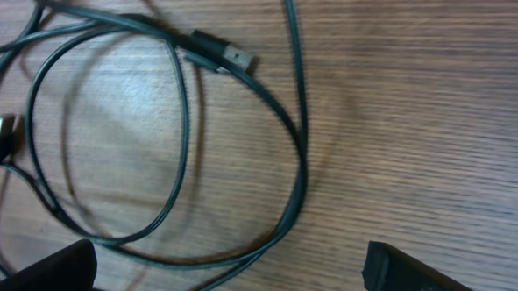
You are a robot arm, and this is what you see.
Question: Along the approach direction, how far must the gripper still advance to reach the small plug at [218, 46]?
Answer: 6.5 cm

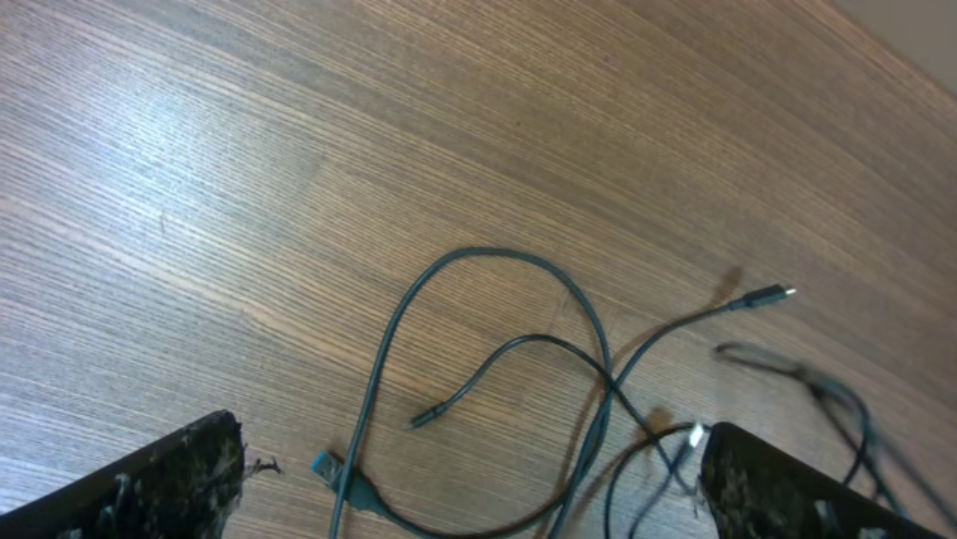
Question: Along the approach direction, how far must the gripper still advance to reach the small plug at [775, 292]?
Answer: 22.9 cm

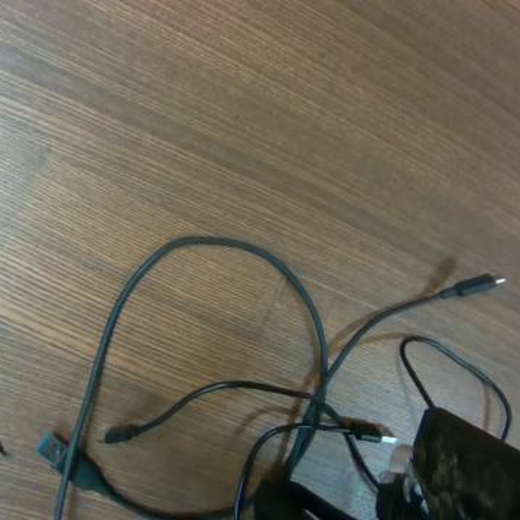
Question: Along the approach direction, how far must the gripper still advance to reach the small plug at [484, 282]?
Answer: 22.8 cm

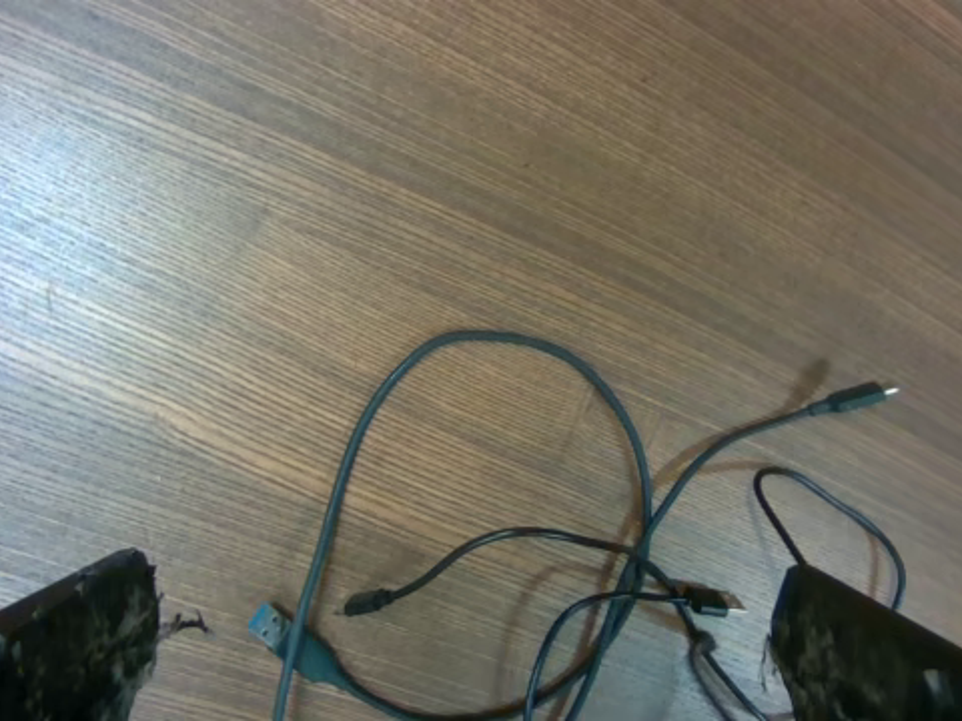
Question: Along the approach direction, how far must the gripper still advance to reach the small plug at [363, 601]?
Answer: 13.0 cm

